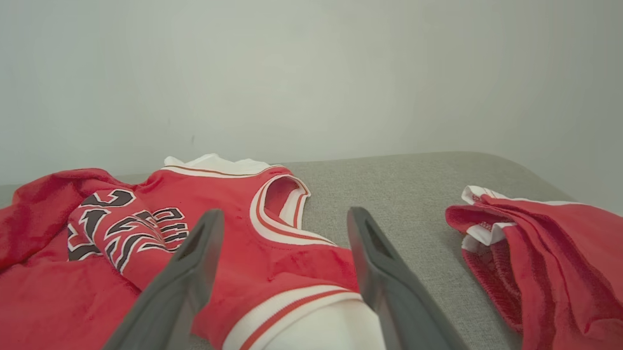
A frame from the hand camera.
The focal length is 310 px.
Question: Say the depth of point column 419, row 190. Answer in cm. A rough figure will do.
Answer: 34 centimeters.

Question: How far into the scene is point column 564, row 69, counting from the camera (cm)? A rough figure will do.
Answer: 56 centimeters.

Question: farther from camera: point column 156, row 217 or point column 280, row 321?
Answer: Point column 156, row 217.

